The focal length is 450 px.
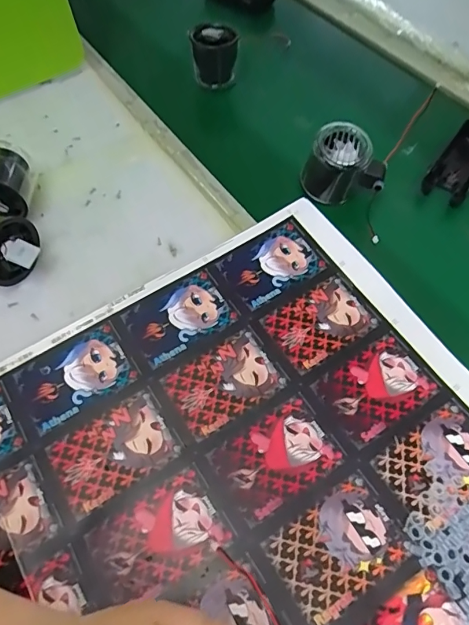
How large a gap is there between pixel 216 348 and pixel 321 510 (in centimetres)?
13.7

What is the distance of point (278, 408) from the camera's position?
0.33m

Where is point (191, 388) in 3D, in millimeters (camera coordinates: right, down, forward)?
(-33, 58, 342)

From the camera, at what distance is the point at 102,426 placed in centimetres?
32.9

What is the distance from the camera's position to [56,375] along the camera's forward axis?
34.9cm

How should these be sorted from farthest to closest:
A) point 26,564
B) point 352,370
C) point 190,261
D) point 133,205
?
1. point 133,205
2. point 190,261
3. point 352,370
4. point 26,564

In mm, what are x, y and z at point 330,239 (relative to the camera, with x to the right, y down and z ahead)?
(85, -64, 400)

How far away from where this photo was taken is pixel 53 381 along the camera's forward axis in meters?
0.35

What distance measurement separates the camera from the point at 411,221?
0.48 meters

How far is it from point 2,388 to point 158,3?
1141 millimetres

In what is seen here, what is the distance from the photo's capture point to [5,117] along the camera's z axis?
1.719ft

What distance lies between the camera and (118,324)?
0.37 meters

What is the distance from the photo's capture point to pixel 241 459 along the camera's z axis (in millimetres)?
315

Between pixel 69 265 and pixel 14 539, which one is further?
pixel 69 265

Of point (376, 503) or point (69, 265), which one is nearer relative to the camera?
point (376, 503)

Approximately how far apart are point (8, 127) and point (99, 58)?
0.15 m

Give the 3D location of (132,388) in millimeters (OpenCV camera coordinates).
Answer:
(-77, 57, 343)

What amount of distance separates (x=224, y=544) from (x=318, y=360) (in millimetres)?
147

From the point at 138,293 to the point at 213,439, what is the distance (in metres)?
0.14

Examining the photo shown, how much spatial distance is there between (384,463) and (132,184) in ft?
1.14

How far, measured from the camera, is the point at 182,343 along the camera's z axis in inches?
14.19

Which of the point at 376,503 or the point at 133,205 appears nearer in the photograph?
the point at 376,503

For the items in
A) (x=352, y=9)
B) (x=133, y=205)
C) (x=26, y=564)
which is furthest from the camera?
(x=352, y=9)
